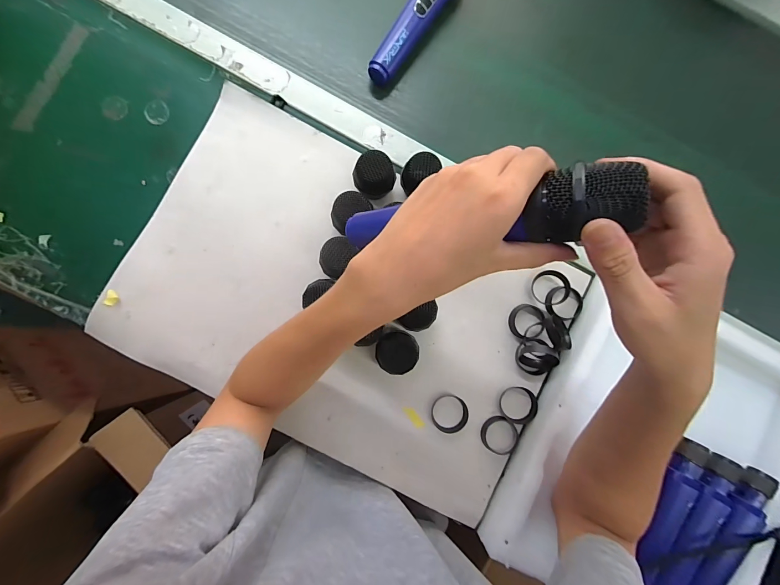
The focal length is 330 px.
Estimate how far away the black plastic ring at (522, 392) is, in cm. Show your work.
Edge pixels: (498, 405), (538, 405)
Actual size ≈ 4.8 cm
Size in pixels = 538 - 498 = 40 px
Distance from the camera = focal length · actual size / size in pixels = 330 · 4.8 / 40 = 39.6 cm
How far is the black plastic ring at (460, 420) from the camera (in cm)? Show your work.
Edge pixels: (449, 393), (449, 434)
Actual size ≈ 4.9 cm
Size in pixels = 434 - 393 = 41 px
Distance from the camera = focal length · actual size / size in pixels = 330 · 4.9 / 41 = 39.4 cm
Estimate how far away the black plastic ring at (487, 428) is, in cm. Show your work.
Edge pixels: (499, 415), (499, 455)
Actual size ≈ 4.9 cm
Size in pixels = 455 - 415 = 40 px
Distance from the camera = focal length · actual size / size in pixels = 330 · 4.9 / 40 = 40.4 cm
